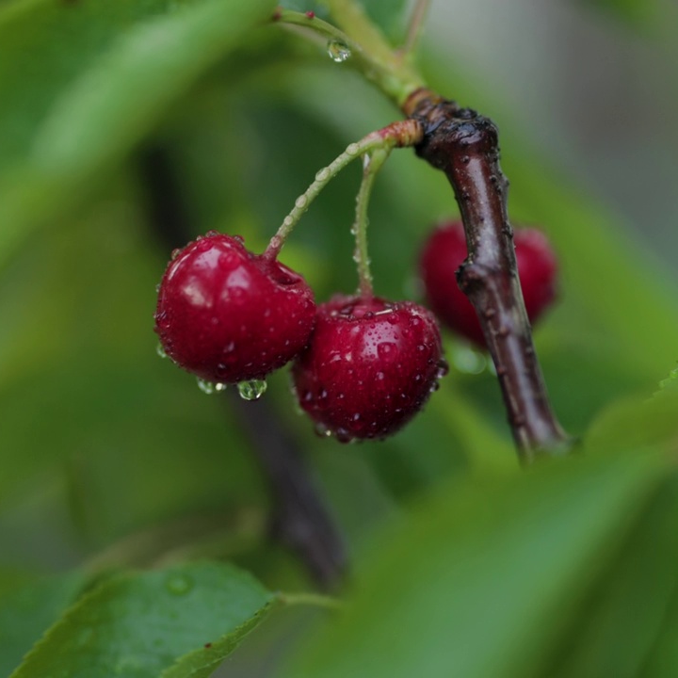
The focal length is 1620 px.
The true width of the ripe red cherry near (231, 310) is 20mm.
